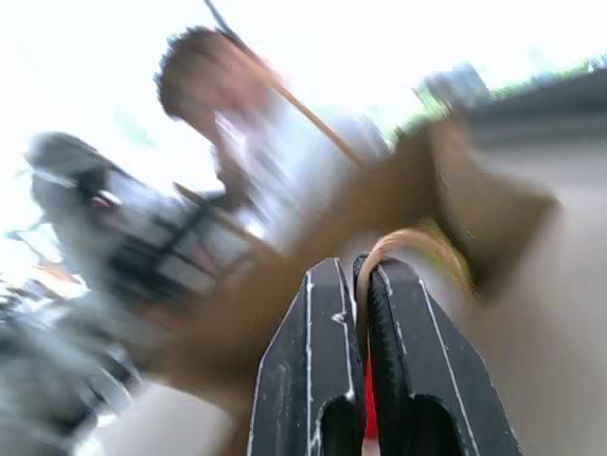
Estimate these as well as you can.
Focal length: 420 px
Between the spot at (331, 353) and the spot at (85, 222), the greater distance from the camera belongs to the spot at (85, 222).
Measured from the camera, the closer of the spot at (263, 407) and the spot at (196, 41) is the spot at (263, 407).
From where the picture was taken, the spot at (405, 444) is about six centimetres away.
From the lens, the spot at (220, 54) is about eighty-six centimetres away.
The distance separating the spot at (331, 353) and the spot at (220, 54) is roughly ninety centimetres.
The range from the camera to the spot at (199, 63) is eighty-six centimetres.
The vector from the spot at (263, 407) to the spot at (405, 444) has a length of two centimetres.
